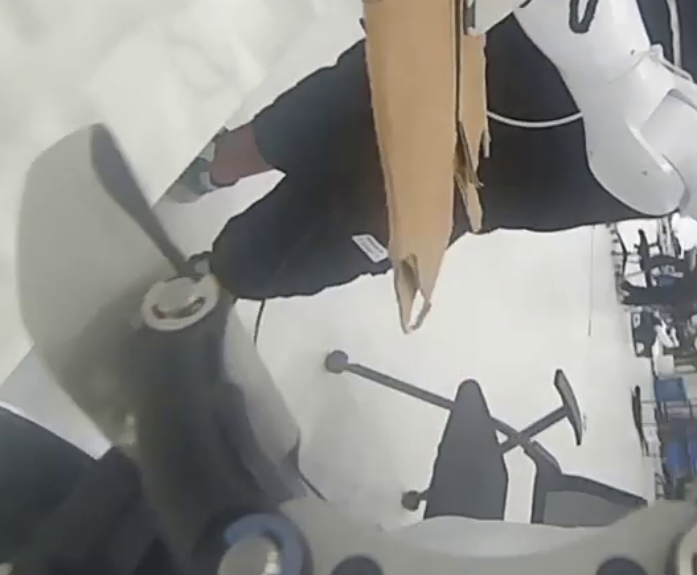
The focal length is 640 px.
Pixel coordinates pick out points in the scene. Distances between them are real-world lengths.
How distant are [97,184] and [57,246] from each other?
1.2cm

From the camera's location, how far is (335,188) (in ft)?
3.274

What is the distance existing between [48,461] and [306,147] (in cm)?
55.4

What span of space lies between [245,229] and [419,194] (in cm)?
99.4

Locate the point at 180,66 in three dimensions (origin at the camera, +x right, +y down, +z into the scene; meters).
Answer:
(-0.113, -0.146, 0.433)

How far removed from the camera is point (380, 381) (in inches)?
76.32

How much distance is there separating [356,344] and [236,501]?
1965 mm

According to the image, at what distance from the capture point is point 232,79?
1.574ft

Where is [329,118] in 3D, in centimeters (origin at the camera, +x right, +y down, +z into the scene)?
(-3.5, -27.4, 104.1)

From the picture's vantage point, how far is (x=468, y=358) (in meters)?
2.833

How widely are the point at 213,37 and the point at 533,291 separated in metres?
3.627

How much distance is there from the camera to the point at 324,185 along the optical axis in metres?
1.014

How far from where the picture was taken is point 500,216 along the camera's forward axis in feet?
2.842

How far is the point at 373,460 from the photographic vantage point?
6.715 feet

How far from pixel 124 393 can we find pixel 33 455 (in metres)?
0.764

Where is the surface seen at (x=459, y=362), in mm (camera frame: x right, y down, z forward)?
(465, 320, 2753)

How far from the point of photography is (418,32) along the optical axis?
6.43 inches

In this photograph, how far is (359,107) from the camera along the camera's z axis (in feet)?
3.248
